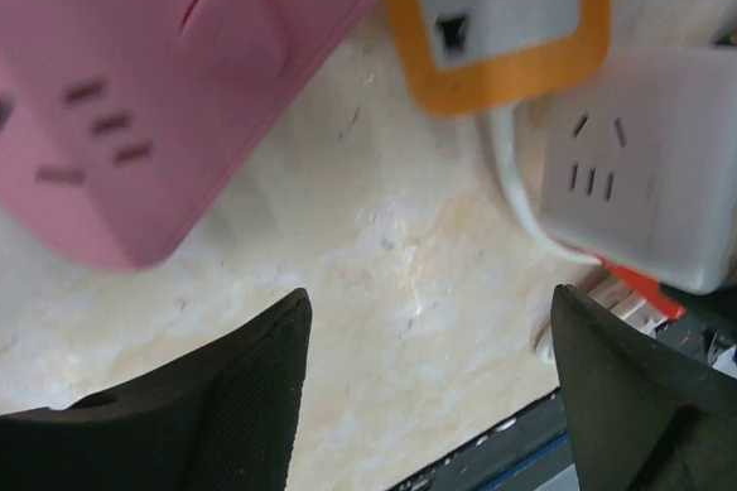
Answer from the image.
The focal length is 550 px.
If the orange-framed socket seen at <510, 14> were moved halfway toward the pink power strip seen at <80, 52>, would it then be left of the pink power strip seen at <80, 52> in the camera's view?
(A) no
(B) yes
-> (A)
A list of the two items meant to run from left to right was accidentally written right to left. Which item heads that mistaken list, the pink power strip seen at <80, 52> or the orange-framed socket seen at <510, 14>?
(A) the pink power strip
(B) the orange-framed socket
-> (B)
